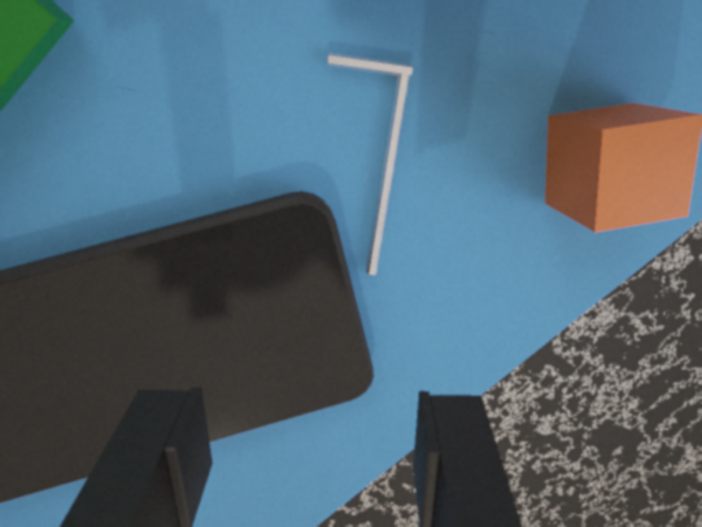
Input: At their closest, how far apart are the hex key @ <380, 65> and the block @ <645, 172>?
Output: ~4.3 cm.
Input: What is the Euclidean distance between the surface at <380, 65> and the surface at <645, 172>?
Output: ~7.3 cm.
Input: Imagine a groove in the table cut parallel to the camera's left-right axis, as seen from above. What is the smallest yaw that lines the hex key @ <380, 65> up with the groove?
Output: ~82°.
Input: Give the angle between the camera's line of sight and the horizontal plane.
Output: ~65°.
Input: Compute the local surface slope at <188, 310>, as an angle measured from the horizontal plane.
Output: ~0°.
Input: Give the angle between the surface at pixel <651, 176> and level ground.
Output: ~0°.
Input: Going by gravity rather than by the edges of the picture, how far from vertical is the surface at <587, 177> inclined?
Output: ~0°.
